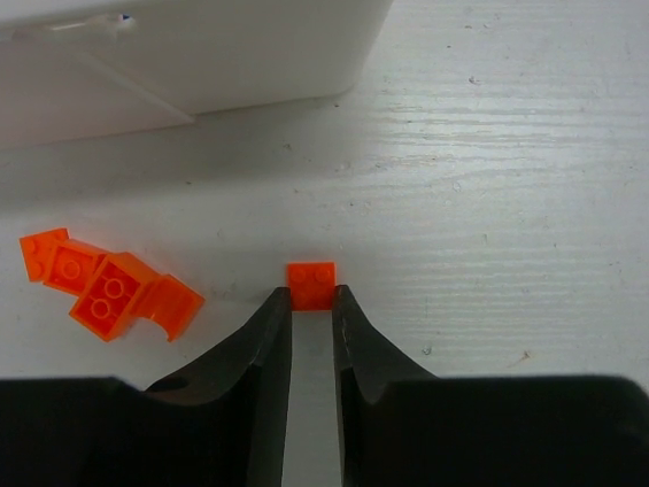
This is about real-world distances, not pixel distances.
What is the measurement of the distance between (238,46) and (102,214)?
96 mm

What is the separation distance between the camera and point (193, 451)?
0.050 meters

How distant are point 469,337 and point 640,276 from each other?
0.059m

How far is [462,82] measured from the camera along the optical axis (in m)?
0.147

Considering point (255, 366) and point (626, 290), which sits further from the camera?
point (626, 290)

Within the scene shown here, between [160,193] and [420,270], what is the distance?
0.303ft

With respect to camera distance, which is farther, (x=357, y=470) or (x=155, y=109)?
(x=155, y=109)

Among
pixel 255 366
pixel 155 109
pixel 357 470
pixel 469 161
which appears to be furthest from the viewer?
pixel 469 161

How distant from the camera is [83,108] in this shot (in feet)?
0.382

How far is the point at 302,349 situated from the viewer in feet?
0.509

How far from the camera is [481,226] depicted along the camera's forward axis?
0.490ft

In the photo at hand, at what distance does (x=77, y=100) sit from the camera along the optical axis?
109 mm

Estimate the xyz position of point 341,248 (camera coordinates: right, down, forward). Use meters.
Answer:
(0.006, 0.002, 0.153)

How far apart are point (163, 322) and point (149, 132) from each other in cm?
6.4

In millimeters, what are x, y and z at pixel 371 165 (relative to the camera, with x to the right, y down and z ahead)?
(16, -26, 151)

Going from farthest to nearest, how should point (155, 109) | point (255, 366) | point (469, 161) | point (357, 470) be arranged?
point (469, 161) > point (155, 109) > point (255, 366) > point (357, 470)

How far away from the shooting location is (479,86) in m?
0.147

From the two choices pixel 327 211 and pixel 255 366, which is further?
pixel 327 211

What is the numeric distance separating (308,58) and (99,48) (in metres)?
0.045

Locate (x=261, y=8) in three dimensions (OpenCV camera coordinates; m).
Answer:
(-0.010, -0.037, 0.072)

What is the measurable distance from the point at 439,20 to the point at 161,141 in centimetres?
10.1

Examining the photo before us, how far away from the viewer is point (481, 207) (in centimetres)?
14.9

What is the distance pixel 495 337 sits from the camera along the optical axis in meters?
0.151
